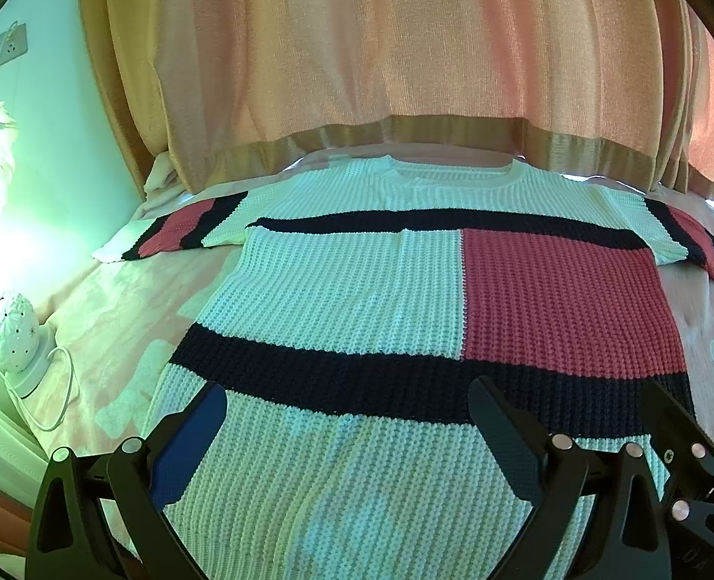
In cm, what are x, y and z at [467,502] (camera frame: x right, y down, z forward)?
(6.1, 11.5, 12.3)

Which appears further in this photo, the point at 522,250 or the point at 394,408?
the point at 522,250

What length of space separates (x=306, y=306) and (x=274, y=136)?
37.5 centimetres

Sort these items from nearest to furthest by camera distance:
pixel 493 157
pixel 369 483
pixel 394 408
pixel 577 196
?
1. pixel 369 483
2. pixel 394 408
3. pixel 577 196
4. pixel 493 157

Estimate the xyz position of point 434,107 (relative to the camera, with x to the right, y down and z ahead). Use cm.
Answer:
(13.4, -30.8, 42.3)

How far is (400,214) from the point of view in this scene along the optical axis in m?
0.324

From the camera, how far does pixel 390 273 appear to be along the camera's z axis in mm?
257

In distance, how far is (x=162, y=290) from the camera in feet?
1.046

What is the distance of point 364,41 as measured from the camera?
1.142ft

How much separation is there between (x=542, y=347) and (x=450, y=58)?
0.436m

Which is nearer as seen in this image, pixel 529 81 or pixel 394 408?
pixel 394 408

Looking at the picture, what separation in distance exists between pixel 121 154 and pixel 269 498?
72.7 centimetres

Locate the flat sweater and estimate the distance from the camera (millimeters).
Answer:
(346, 294), 247 millimeters

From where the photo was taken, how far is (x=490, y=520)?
0.369ft

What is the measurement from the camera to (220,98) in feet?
1.289

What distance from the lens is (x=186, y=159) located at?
1.464ft

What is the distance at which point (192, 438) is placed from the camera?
0.074 m

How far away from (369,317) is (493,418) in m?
0.144
